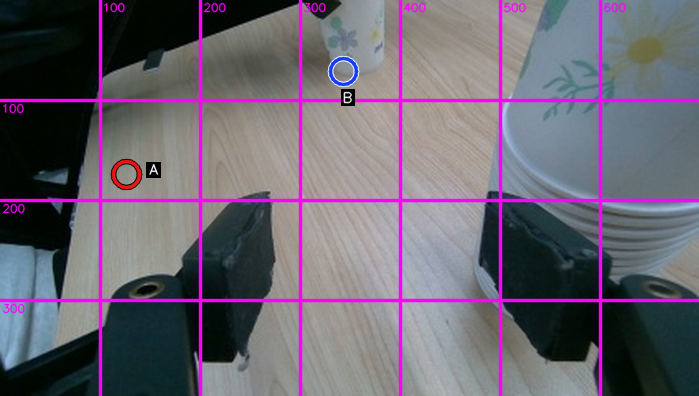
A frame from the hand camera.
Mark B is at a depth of 0.352 m.
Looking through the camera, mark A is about 0.317 m away.
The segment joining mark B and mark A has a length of 0.222 m.
